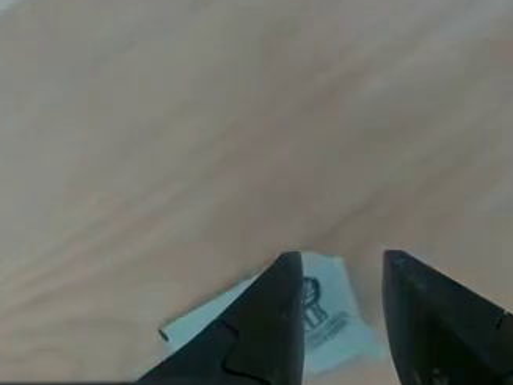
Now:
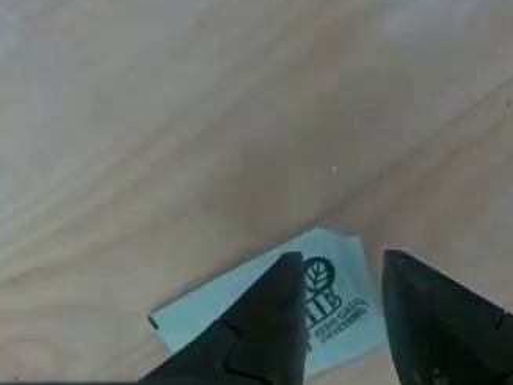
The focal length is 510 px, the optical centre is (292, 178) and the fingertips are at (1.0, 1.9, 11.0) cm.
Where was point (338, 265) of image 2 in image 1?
[324, 283]
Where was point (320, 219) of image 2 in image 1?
[309, 243]
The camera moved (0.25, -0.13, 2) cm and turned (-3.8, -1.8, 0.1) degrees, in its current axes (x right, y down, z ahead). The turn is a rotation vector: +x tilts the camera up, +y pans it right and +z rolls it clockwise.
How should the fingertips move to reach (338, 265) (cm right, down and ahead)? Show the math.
Match in image 1: (324, 283)
Lens distortion: small
Without the rotation = (324, 283) rotated by (3.8, 1.8, -0.1) degrees = (340, 248)
Shift in y = 248 - 265 = -17 px
Pixels from centre = 248 - 178 = 70 px
Depth = (focal length * move down - pixels from centre * move ahead) / shift = (510 * (-0.13) - 70 * 2) / (-17) = (-66.3 - 140) / (-17) = -206.3 / (-17) = 12.1 cm
Right of the camera = (x - centre x) * depth / focal length = (338 - 292) * 12.1 / 510 = 1.1 cm
Down from the camera = (y - centre y) * depth / focal length = (265 - 178) * 12.1 / 510 = 2.1 cm
Offset = (right, down, depth) - fingertips = (1.1, 2.1, 12.1) - (1.0, 1.9, 11.0) = (0.1, 0.2, 1.1) cm
Between the fingers? maybe
